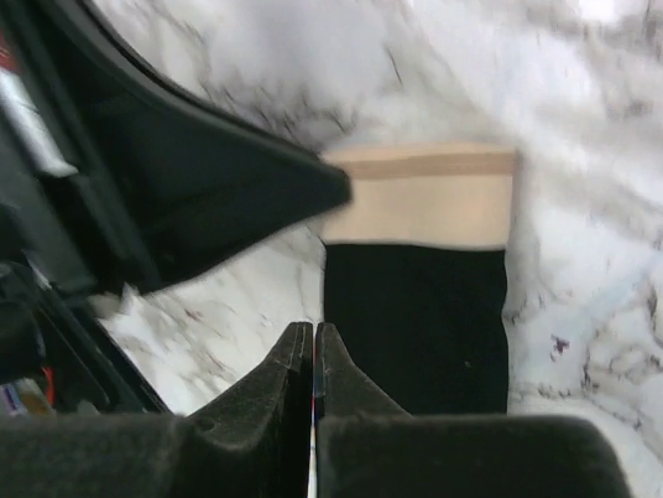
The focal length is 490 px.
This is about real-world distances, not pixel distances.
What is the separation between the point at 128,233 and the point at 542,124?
144mm

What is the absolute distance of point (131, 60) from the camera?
0.522ft

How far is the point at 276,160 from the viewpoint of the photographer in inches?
6.89

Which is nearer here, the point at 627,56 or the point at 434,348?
the point at 627,56

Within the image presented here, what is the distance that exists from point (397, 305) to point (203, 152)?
93mm

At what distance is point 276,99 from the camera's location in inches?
9.03

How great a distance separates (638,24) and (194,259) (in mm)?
163

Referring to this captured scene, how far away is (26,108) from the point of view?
0.421ft

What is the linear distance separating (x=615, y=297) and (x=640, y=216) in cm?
2.9

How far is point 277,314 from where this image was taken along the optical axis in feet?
0.824

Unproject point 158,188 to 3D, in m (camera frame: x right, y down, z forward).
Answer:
(-0.057, -0.020, 0.162)

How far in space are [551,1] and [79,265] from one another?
6.81 inches

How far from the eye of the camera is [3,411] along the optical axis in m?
0.446

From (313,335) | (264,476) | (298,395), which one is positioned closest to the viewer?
(264,476)

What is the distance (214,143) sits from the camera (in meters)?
0.164

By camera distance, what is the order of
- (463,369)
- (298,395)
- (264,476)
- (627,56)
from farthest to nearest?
1. (463,369)
2. (627,56)
3. (298,395)
4. (264,476)

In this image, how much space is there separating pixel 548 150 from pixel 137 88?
135mm

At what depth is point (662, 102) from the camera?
0.150m

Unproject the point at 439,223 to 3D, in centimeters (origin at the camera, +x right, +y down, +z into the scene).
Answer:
(4.0, -0.9, 18.1)

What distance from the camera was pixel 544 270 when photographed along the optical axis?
17.7cm

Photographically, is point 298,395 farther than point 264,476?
Yes

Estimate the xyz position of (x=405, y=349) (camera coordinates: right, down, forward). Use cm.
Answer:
(3.0, 4.1, 19.5)
